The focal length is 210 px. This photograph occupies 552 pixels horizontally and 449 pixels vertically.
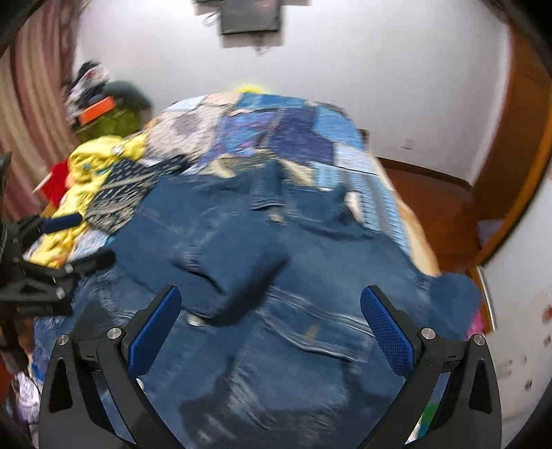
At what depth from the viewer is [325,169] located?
1.738 ft

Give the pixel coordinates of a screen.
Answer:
(249,17)

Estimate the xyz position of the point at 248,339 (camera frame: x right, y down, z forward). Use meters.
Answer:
(-0.022, 0.117, 0.202)

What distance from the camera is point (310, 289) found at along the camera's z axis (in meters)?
0.26

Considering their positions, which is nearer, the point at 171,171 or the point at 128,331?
the point at 128,331

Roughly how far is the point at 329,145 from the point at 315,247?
1.399 feet

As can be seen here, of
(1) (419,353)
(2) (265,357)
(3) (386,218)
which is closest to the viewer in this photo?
(1) (419,353)

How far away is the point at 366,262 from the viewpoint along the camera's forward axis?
0.928 ft

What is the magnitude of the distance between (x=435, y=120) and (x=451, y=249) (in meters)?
1.01

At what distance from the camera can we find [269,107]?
25.78 inches

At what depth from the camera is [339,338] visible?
203 mm

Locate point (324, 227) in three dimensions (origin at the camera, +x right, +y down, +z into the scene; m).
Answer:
(0.088, -0.001, 0.331)

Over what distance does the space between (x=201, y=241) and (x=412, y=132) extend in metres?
1.75

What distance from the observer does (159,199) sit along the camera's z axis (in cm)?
35.9

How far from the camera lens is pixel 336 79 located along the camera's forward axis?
113.5 centimetres

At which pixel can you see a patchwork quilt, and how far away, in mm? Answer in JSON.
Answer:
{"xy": [276, 135], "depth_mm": 555}

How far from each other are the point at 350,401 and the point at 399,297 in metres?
0.15

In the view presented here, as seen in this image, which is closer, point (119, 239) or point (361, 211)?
point (119, 239)

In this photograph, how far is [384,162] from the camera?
59.76 inches
